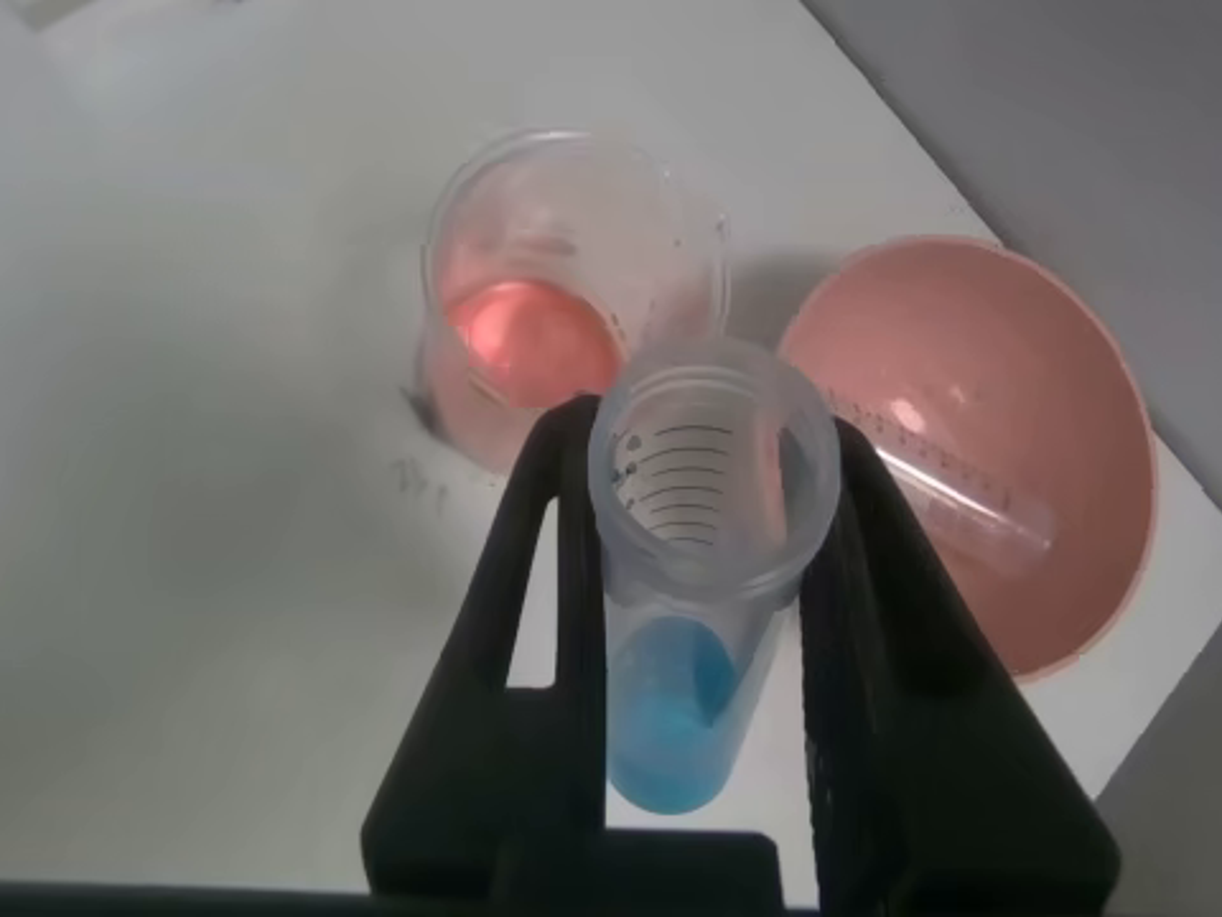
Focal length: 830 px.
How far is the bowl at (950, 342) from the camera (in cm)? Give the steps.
True size: about 14.5 cm
Edges: (875, 247), (1127, 596)
Size in the image = sqrt((1127 - 875)^2 + (596 - 247)^2) = 430 px
Depth = focal length * true size / size in the image = 830 * 14.5 / 430 = 28.0 cm
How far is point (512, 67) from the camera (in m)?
0.326
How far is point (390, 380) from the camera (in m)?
0.295
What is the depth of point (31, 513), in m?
0.260
